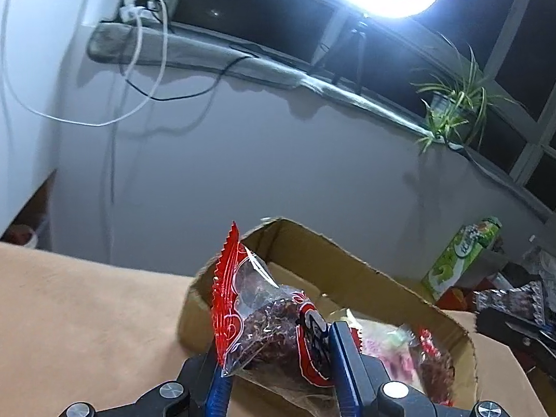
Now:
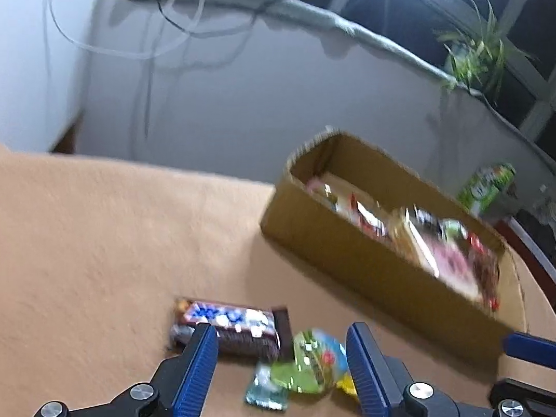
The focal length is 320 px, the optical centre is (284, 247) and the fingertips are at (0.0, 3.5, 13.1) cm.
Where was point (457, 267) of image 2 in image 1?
[400, 371]
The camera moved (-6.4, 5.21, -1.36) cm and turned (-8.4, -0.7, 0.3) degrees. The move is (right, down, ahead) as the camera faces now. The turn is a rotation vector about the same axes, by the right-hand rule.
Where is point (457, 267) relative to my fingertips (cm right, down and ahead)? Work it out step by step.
Match in image 1: (400, 371)
Lens distortion: too large to triangulate
Depth by eye ≈ 28.4 cm
Right of the camera ≈ 17.2 cm
Down from the camera ≈ 2.0 cm
From the fingertips = (right, down, depth) - fingertips = (17.2, 2.0, 28.4) - (0.0, 3.5, 13.1) = (17.2, -1.5, 15.3) cm
Between the fingers? no
